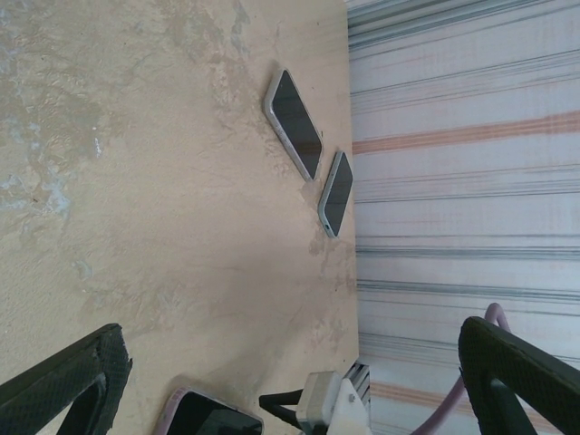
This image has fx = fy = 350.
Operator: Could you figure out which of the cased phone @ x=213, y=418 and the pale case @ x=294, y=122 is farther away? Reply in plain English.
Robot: Of the cased phone @ x=213, y=418 and the pale case @ x=294, y=122, the one sitting further away is the pale case.
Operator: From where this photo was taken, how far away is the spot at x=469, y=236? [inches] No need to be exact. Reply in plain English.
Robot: The z-distance from the camera to the spot at x=469, y=236 is 26 inches.
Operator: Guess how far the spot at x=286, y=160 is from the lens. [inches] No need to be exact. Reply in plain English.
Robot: Judging by eye, the spot at x=286, y=160 is 18 inches from the camera.
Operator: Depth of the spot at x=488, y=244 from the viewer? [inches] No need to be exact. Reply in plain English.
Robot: The camera's distance to the spot at x=488, y=244 comes out to 26 inches.
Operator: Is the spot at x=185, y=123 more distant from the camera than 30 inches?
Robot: Nope
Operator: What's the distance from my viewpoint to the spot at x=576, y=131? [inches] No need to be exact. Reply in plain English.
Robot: Measured from the camera, the spot at x=576, y=131 is 23 inches away.
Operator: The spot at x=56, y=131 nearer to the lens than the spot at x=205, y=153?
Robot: Yep
